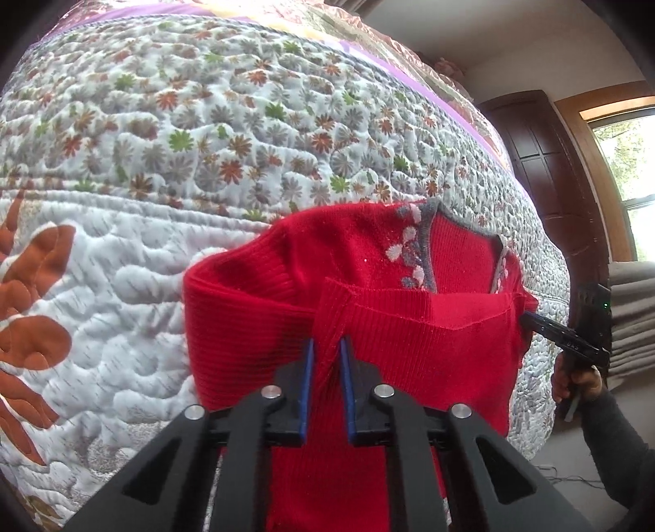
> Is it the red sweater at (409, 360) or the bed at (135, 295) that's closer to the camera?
The bed
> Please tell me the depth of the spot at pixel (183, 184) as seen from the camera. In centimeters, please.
11.2 cm
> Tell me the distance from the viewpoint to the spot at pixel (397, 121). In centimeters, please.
17.2 cm
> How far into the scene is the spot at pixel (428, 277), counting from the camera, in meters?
0.189 m
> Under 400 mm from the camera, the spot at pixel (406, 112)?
Yep
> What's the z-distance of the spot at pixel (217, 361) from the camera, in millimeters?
108 mm
